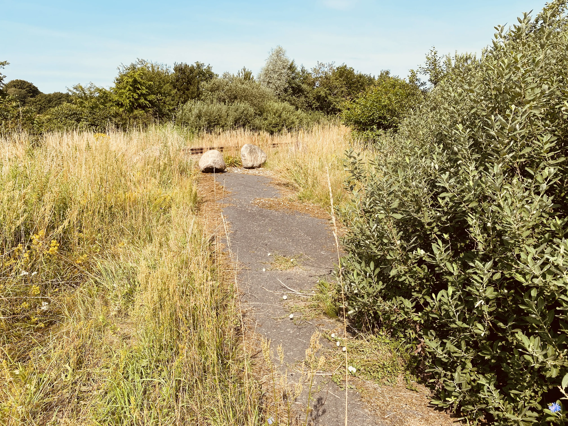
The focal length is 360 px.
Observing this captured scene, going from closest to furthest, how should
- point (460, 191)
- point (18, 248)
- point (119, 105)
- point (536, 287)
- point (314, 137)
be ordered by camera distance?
point (536, 287), point (460, 191), point (18, 248), point (314, 137), point (119, 105)

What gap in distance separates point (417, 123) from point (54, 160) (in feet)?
14.6

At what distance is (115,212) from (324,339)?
3115mm

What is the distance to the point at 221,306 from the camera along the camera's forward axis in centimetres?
293

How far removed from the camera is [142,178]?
5.55 m

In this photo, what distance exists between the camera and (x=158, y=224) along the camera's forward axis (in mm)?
4656

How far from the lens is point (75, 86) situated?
71.8ft

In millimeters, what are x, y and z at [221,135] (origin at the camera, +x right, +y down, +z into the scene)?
(-2376, -2948, 13656)

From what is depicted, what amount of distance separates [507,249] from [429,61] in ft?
18.4

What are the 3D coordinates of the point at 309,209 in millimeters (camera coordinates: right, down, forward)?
(461, -64, 6422)

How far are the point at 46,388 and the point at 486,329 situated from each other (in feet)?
8.43

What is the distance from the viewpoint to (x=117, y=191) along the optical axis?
16.0 feet

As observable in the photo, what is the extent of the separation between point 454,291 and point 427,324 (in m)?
0.32

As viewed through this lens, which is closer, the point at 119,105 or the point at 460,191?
the point at 460,191

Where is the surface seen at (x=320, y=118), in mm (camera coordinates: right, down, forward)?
(1960, -5030, 19078)

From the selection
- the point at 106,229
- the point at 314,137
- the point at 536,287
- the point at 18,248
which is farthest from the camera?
the point at 314,137

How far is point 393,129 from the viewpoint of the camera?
8.71 meters

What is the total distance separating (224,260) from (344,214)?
1777 mm

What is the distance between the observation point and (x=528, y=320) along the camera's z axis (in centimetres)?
151

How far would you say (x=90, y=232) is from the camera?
3.98m

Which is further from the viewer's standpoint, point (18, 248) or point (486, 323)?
point (18, 248)

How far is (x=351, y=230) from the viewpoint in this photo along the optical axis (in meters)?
2.90

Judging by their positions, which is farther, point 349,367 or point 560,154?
point 349,367
